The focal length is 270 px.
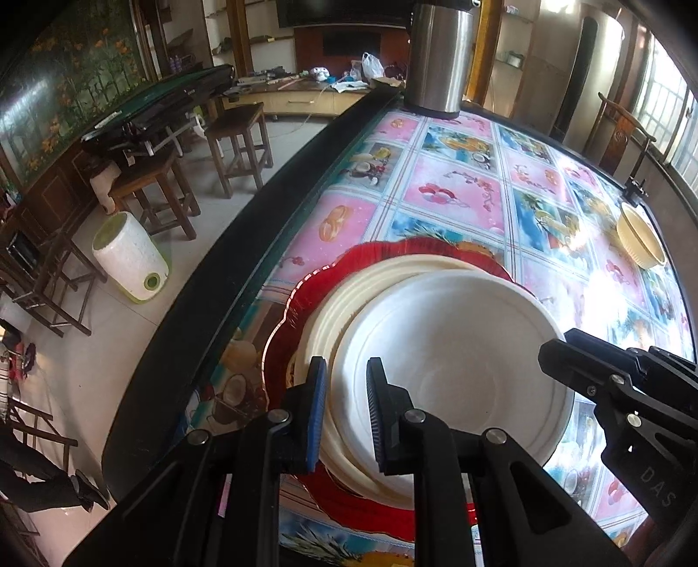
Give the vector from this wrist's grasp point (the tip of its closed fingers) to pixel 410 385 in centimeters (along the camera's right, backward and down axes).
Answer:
(3.7, -1.2, 1.6)

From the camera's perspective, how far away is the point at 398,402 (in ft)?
0.28

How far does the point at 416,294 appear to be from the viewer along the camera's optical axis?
0.473 feet

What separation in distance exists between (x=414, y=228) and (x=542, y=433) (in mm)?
217

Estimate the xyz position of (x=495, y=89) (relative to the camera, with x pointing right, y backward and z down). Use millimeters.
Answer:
(1195, -1422, -1654)

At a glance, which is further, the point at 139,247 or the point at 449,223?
the point at 139,247

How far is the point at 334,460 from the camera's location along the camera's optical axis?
0.342 ft

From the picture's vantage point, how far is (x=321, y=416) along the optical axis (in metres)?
0.09

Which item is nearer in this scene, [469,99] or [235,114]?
[235,114]

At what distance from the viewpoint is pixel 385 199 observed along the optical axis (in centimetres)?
28.1

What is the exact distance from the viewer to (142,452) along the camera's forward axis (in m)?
0.14

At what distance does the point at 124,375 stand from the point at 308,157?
1230 millimetres

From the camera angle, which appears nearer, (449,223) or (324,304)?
(324,304)

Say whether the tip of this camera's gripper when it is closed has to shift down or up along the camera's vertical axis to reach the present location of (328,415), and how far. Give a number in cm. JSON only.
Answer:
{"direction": "down", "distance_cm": 2.1}

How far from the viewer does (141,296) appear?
1.02 metres

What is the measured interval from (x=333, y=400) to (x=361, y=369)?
0.02 metres

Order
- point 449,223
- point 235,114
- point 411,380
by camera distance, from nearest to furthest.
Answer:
point 411,380 → point 449,223 → point 235,114

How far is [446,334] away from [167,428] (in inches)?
8.52

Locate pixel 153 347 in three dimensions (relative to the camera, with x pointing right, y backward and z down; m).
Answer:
(-0.174, -0.194, 0.047)

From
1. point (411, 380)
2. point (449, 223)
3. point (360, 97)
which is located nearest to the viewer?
point (411, 380)

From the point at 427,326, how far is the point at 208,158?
220.9cm

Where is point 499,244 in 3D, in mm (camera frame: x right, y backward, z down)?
(167, -255, -56)

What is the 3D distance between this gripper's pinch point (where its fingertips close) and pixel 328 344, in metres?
0.01

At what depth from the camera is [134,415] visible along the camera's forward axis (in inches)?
6.34

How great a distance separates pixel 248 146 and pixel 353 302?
1365 millimetres

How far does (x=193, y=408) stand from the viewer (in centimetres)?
17.1

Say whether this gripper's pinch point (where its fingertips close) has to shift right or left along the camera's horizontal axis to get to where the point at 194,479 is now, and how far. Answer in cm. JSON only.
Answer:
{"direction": "left", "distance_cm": 3.8}
